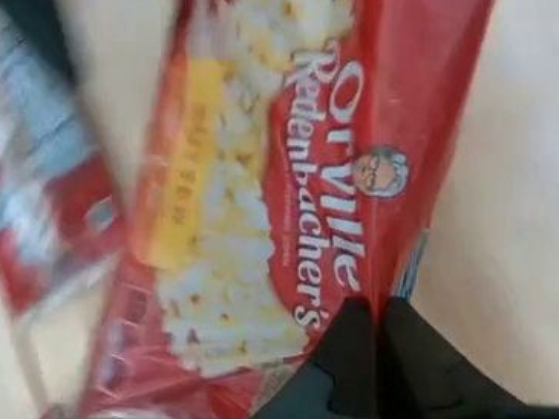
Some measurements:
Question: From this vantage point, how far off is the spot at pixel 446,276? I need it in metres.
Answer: ~0.196 metres

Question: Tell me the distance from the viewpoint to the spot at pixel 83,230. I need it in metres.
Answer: ~0.290 metres

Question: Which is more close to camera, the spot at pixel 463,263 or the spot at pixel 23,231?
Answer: the spot at pixel 463,263

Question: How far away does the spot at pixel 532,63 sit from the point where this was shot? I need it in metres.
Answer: ~0.202 metres

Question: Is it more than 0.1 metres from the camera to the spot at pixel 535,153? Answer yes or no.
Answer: yes

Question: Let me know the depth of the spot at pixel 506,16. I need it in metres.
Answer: ~0.213 metres

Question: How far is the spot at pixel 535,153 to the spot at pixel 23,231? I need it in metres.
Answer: ~0.286 metres

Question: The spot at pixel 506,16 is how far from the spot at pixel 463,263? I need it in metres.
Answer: ~0.110 metres

